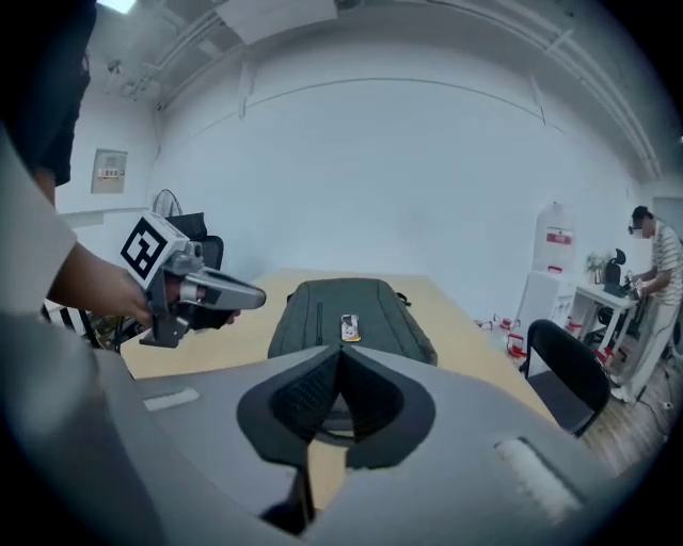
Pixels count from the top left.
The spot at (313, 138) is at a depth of 84.3cm.
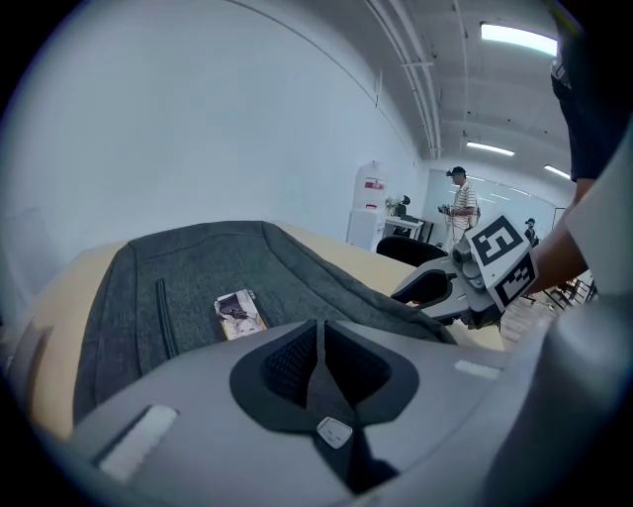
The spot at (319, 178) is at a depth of 99.0cm.
